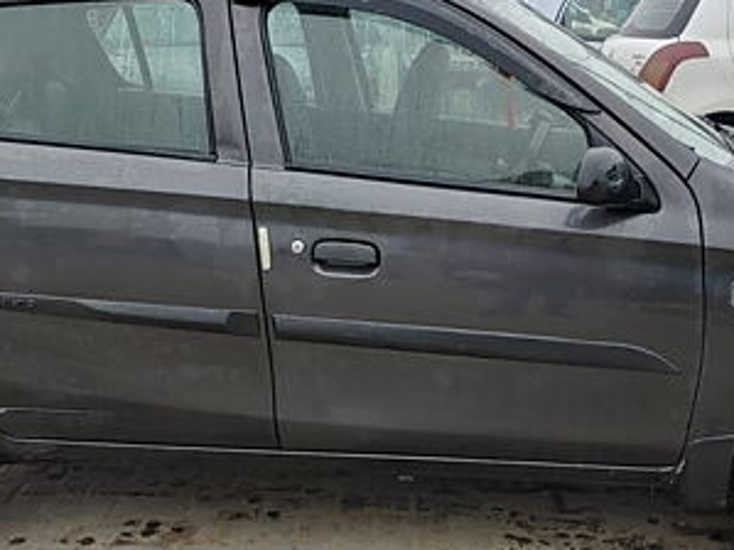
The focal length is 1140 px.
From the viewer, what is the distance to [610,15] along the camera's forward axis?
12.1 m

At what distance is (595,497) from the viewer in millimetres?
3951

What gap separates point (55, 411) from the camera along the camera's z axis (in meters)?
3.55

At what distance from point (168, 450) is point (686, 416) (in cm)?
155

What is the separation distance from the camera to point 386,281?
10.5 feet

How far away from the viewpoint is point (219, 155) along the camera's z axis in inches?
131

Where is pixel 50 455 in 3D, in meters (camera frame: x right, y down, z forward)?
(-0.99, 0.56, 3.63)

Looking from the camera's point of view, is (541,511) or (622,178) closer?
(622,178)

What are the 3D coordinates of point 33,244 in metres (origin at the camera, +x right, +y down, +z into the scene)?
(-0.98, -0.09, 3.39)

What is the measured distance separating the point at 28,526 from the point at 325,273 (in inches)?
57.9

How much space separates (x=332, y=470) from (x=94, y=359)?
0.79m

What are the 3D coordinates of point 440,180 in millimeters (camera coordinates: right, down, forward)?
(209, -268, 3225)

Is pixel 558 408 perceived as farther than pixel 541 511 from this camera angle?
No

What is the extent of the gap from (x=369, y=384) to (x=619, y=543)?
1007 millimetres

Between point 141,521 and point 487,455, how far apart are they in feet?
4.17

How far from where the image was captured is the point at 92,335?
11.3ft

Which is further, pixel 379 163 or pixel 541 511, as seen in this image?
pixel 541 511

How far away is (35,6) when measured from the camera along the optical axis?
350 centimetres

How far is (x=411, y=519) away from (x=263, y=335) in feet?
3.01

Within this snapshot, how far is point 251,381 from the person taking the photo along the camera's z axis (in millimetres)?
3385

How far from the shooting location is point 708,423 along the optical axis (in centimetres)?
323
